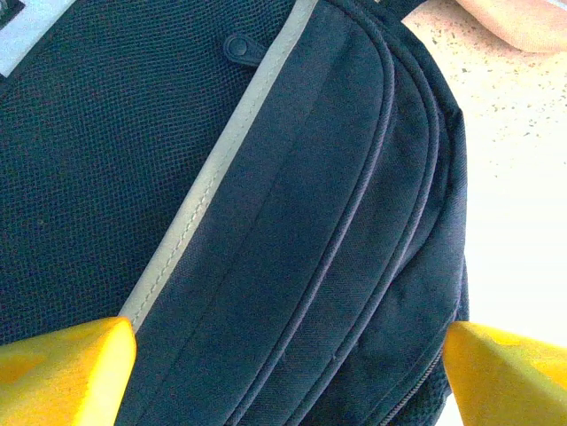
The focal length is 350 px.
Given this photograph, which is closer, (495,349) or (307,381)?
(495,349)

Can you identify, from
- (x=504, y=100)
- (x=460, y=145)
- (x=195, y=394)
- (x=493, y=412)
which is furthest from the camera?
(x=504, y=100)

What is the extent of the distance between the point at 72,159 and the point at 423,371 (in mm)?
189

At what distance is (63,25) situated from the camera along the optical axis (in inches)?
6.18

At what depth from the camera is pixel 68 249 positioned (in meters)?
0.143

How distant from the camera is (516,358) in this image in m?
0.069

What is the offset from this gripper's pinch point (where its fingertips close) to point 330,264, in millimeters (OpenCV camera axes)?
(19, -12, 52)

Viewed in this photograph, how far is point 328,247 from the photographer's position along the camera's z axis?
0.460ft

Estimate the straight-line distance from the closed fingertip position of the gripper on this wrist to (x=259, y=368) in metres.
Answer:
0.051

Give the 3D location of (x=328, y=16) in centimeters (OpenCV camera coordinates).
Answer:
(2.0, -8.5, 14.9)

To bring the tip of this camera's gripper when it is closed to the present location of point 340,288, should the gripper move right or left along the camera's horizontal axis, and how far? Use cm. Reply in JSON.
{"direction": "right", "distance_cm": 2.3}

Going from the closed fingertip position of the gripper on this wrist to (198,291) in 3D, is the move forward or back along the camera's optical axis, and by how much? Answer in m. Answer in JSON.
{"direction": "forward", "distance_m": 0.044}

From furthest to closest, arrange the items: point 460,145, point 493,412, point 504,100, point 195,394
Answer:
point 504,100, point 460,145, point 195,394, point 493,412

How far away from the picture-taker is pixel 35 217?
143 mm

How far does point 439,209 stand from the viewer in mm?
161

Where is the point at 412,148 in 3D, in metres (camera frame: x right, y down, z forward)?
(0.056, -0.028, 0.150)

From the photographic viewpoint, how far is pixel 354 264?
147 millimetres

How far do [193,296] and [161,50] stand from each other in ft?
0.360

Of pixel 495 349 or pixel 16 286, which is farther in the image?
pixel 16 286

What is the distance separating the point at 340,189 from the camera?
0.142m

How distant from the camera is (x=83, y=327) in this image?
0.084m

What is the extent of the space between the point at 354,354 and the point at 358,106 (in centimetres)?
11.7

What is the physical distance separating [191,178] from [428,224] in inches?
4.29

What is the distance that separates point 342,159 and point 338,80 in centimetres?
3.5

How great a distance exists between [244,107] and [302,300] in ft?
0.270

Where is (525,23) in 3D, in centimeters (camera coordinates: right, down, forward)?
(19.0, -14.8, 26.7)

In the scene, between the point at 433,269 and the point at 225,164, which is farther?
the point at 433,269
